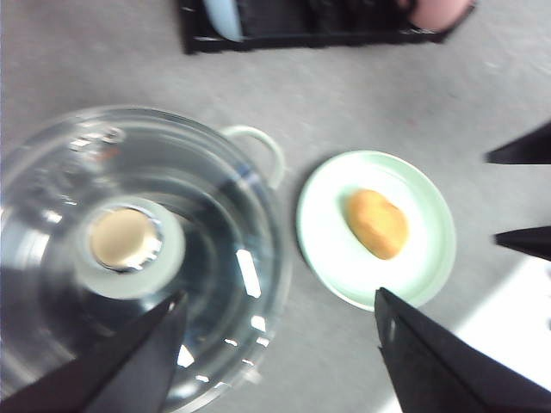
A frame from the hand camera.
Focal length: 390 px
Q: what depth is the surface at (419,376) at
Roughly is fine.
A: Around 9 cm.
Q: What's the distance between the surface at (89,310) and the surface at (469,47)? Roughly is fine.
A: Around 66 cm.
Q: Seen from the camera, which is farther off, the surface at (469,47) or the surface at (55,348)?
A: The surface at (469,47).
Q: Could you tell me how far apart the surface at (430,349) and the surface at (283,144) really are? Roughly is fine.
A: Around 44 cm.
Q: Is the surface at (283,144) or is the surface at (430,349) the farther one from the camera?
A: The surface at (283,144).
Q: Say how far the surface at (55,348) is from the surface at (419,376). Roughly is fine.
A: Around 34 cm.
Q: How much distance separates the camera from the surface at (89,310)? Roughly is fine.
A: Around 37 cm.
